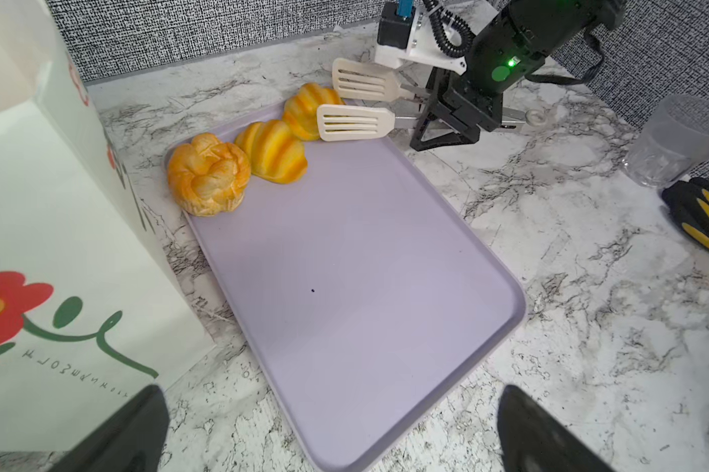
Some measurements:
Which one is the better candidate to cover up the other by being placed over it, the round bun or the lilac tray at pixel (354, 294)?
the lilac tray

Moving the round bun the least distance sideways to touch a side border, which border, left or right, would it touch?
left

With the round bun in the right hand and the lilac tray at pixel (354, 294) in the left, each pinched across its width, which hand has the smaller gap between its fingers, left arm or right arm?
right arm

